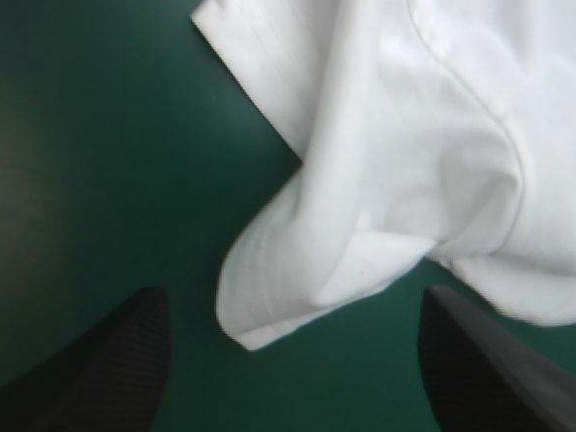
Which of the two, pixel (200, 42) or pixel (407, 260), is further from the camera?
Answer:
Pixel (407, 260) lies farther out.
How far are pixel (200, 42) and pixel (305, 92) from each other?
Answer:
Around 0.042 meters.
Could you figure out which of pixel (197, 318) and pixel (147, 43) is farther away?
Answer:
Pixel (197, 318) is further away.
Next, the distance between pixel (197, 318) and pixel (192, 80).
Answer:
About 0.093 meters.
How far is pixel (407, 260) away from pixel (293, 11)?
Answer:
My estimate is 0.106 meters.
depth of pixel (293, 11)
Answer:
About 0.173 meters.
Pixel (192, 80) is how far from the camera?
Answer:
The camera is 0.173 meters from pixel (192, 80).
